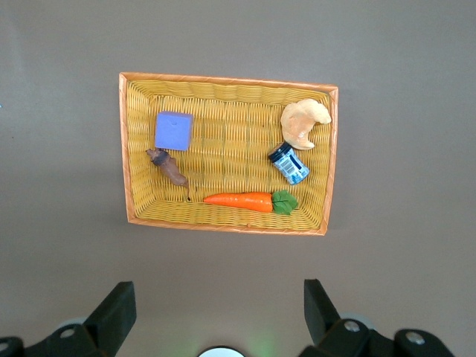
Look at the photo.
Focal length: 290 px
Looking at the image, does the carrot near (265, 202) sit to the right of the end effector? Yes.
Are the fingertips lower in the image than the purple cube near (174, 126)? Yes.
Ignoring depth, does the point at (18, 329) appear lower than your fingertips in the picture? Yes.
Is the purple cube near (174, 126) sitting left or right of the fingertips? Left.
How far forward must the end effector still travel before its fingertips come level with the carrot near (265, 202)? 41.5 centimetres.
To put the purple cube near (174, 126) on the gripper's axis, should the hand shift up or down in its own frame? Up.
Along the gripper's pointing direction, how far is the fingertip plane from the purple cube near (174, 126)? 37.6 centimetres.
